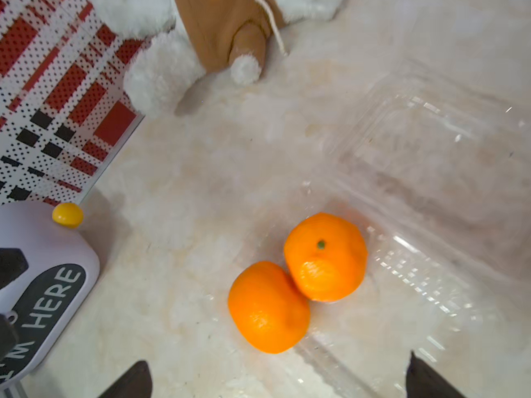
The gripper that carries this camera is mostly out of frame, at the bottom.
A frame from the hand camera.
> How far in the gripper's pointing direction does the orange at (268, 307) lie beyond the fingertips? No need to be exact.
12 cm
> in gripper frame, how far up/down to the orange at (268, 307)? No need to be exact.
down: 8 cm
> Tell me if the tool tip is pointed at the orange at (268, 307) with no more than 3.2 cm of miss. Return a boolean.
false
